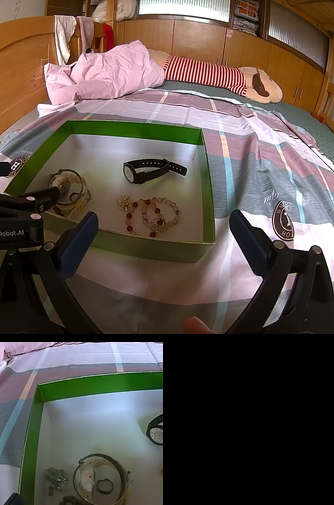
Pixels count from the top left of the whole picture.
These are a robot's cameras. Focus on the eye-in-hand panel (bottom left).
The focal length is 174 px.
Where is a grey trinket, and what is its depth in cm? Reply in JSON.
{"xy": [56, 478], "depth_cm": 21.1}
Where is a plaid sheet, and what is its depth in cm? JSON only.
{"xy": [92, 350], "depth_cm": 43.5}
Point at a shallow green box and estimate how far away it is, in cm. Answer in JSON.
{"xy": [33, 424], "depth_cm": 20.1}
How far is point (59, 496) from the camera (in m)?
0.21
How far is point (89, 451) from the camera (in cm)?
24.3
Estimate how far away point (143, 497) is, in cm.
19.8
